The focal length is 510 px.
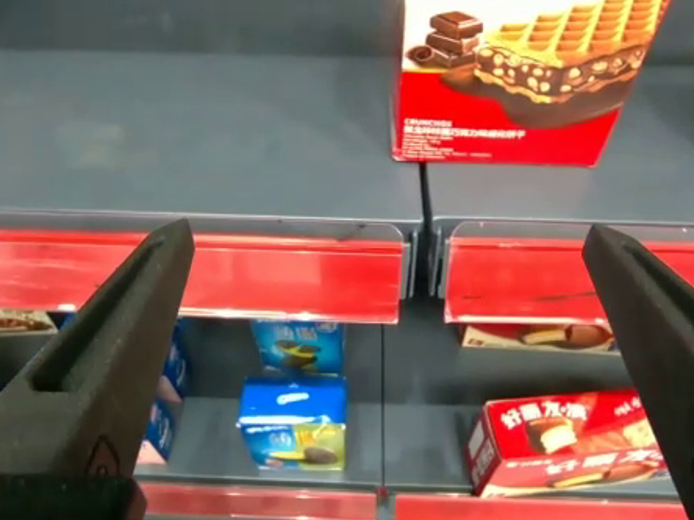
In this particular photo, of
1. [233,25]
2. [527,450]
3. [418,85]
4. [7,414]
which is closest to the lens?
[7,414]

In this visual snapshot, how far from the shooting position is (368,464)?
51.6 centimetres

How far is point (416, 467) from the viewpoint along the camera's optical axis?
1.684 feet

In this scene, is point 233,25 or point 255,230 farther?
point 233,25

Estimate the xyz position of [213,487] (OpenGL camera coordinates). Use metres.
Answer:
(-0.132, -0.226, -0.507)

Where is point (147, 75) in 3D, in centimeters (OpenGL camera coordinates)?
(-10.6, 9.9, -27.1)

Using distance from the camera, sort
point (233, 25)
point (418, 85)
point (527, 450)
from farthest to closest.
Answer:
point (527, 450)
point (233, 25)
point (418, 85)

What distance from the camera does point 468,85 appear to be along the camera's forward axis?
0.199 metres

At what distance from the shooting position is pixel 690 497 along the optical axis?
0.275 ft

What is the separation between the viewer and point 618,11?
17.2 centimetres

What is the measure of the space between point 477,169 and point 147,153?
150mm

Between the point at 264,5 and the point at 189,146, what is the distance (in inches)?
5.26

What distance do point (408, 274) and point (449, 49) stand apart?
9.0 cm

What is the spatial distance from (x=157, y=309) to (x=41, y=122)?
7.93 inches

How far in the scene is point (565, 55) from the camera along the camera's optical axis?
186mm

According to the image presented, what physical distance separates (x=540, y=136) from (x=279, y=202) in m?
0.115

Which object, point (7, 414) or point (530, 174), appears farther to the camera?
point (530, 174)

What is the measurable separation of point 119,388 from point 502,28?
16.9cm

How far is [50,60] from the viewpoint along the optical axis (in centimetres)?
28.1

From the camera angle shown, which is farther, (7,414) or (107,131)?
(107,131)

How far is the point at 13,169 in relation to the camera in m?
0.229

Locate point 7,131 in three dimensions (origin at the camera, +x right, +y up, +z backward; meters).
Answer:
(-0.163, 0.062, -0.244)

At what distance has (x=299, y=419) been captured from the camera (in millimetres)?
430
